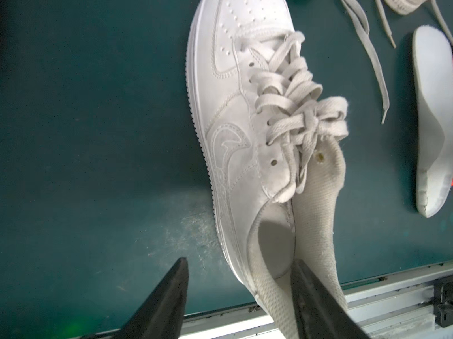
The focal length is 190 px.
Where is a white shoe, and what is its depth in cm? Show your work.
Pixel: (236, 117)
Edge pixels: (209, 178), (340, 149)
Apparent size = sqrt((340 - 209)^2 + (178 - 149)^2) = 134 px
Real size: about 9.6 cm
Depth = focal length * real size / apparent size = 190 * 9.6 / 134 = 13.6 cm
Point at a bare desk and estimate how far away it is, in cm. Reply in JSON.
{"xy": [74, 147], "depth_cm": 16.4}
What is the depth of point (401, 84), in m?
0.28
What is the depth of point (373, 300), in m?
0.27
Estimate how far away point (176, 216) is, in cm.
19.0
